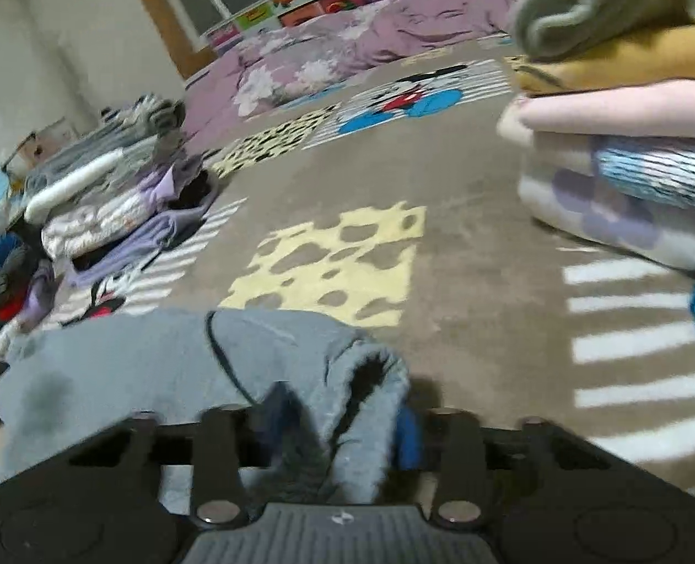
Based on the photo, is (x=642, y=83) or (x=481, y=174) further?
(x=481, y=174)

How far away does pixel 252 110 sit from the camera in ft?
4.072

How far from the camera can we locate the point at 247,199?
0.454 metres

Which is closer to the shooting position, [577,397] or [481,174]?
[577,397]

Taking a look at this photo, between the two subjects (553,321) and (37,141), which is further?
(37,141)

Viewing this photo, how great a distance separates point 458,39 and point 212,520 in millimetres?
1225

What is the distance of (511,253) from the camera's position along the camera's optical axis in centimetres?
19.8

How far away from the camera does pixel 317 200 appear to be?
362 millimetres

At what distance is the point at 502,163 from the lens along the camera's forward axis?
28.2 centimetres

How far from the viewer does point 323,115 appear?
0.740m

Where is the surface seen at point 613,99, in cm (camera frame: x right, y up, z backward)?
(9.3, 6.4, -11.0)

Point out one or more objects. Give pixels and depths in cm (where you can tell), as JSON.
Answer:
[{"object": "brown cartoon-print carpet", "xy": [464, 232], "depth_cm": 22.9}, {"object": "soft grey fleece garment", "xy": [167, 364]}]

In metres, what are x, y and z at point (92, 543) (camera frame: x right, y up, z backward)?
(-0.036, -0.037, -0.040)

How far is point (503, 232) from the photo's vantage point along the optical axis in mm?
214

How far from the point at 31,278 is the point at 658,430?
0.749 meters

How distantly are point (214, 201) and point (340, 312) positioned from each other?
0.369 meters

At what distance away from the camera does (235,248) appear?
352mm

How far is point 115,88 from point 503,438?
7.792 feet
